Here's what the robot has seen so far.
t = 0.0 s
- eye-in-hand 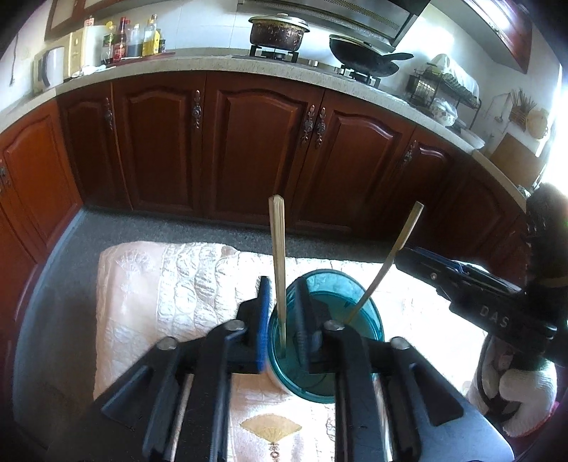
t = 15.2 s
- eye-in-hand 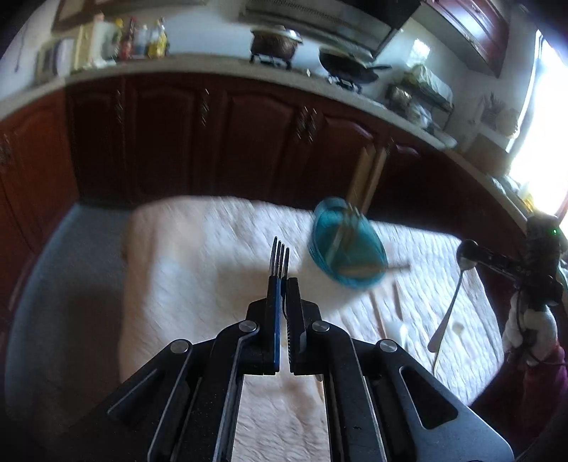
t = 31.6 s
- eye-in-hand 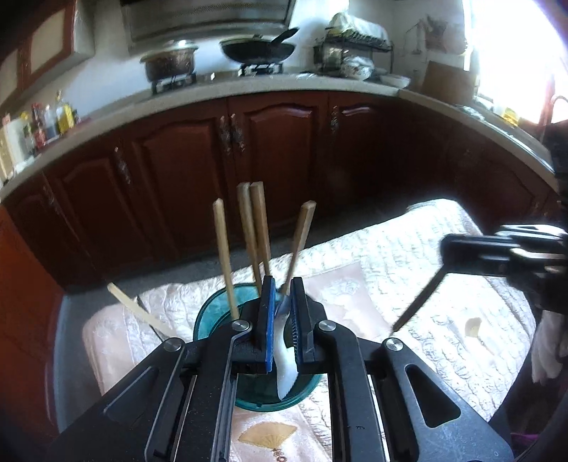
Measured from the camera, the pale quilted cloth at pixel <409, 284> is 0.344 m away.
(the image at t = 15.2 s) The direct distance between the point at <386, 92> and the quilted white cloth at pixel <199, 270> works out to 1.628 m.
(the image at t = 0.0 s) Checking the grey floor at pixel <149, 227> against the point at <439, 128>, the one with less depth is the point at <439, 128>.
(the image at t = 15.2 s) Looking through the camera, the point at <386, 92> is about 1.183 m away.
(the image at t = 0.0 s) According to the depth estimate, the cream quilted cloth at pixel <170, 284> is 0.255 m from the camera.
